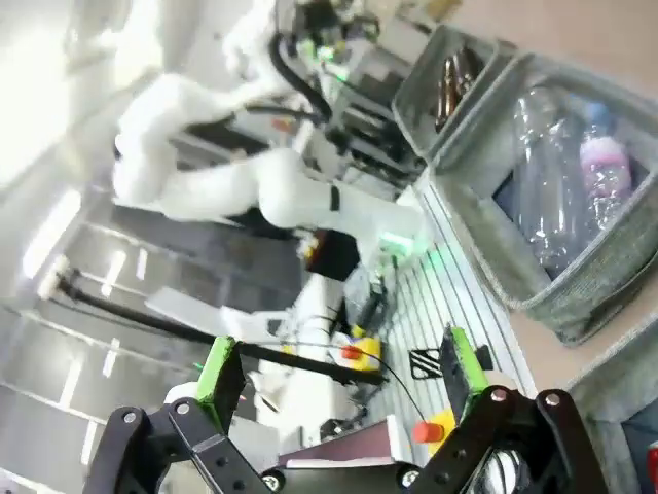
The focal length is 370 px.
Which is the more faraway one, the point at x=204, y=459 or the point at x=136, y=32? Answer: point at x=136, y=32
Please compute the straight-line distance between the point at x=82, y=265 and the point at x=136, y=32. I need it in cm. Number only. Answer: 211.9
What's the camera depth reading for the point at x=299, y=475? I need it in cm. Number only. Answer: 8.3
Depth order question: does the point at x=633, y=148 come after the point at x=577, y=125 going away from the camera? (yes/no) Answer: No
